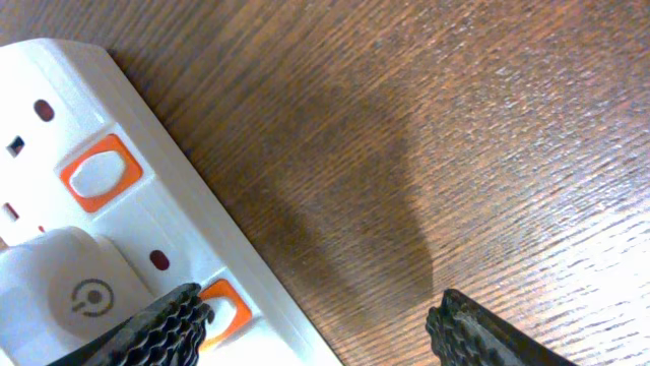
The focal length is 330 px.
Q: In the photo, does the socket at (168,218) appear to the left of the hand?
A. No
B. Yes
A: B
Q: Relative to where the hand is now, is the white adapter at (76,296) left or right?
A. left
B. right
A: A
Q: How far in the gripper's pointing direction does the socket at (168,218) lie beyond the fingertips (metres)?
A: 0.012 m
